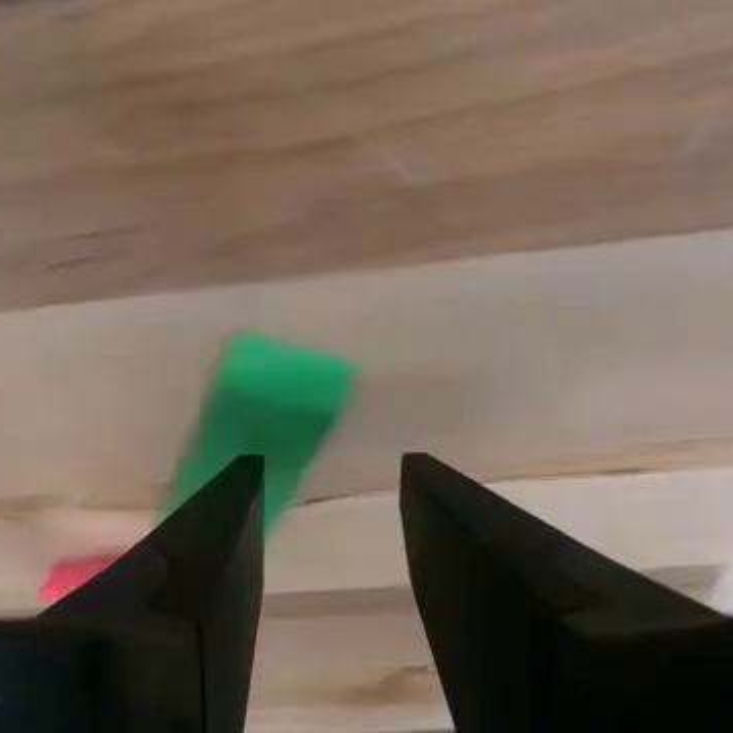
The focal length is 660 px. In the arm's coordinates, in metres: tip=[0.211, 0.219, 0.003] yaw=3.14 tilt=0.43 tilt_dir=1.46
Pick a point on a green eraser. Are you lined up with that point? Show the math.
Green eraser: pixel (265, 422)
Where the gripper would land: (340, 424)
Gap right in the picture ≈ -0.013 m
Gap up in the picture ≈ 0.000 m
Picture right, in the arm's axes = (cos(yaw), sin(yaw)) = (cos(3.14), sin(3.14)) = (-1.000, 0.002)
Picture up, in the arm's axes = (-sin(yaw), cos(yaw)) = (-0.002, -1.000)
Move = gap right · picture right + gap up · picture up = -0.013 · (-1.000, 0.002) + 0.000 · (-0.002, -1.000) = (0.013, 0.000) m
New position = tip + move = (0.211, 0.219) + (0.013, 0.000) = (0.224, 0.219) m
Distance to move = √(0.013² + 0.000²) = 0.013 m
Lined up (within 0.02 m)? 0.013 < 0.02, so yes
